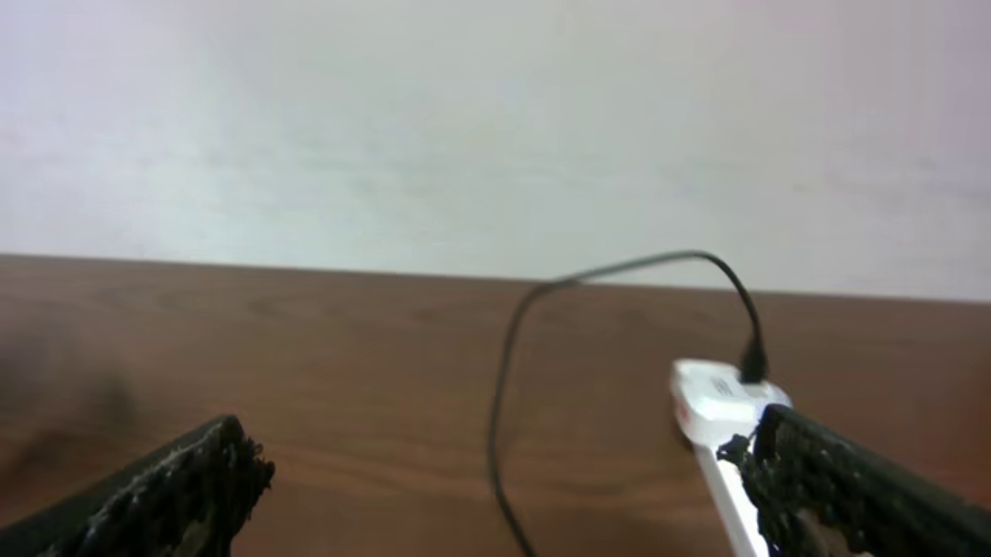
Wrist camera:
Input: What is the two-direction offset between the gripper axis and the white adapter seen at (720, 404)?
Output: 0.150 metres to the right, then 0.142 metres down.
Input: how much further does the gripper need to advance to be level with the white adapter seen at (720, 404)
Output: Around 0.193 metres.
